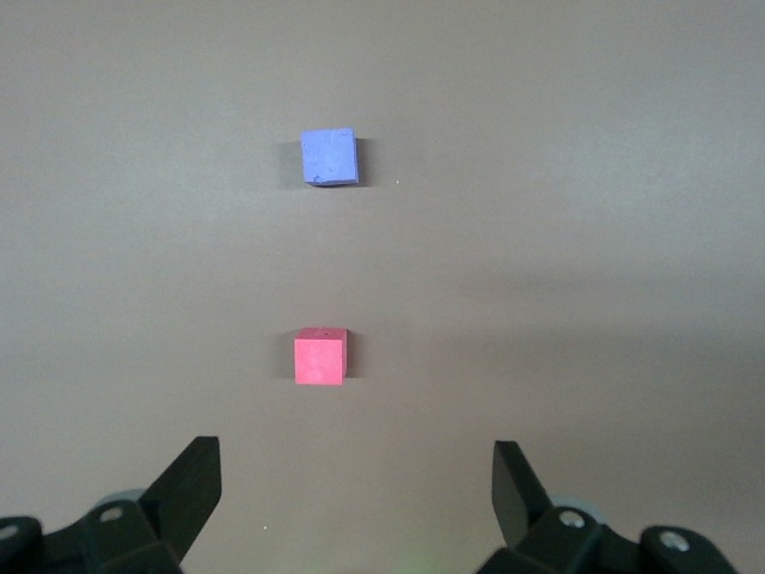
For the pinkish-red cube @ (x=320, y=355), the width is 6.6 cm.
The pinkish-red cube @ (x=320, y=355) is at a depth of 57.8 cm.
The purple cube @ (x=331, y=159) lies at roughly 54.1 cm from the camera.
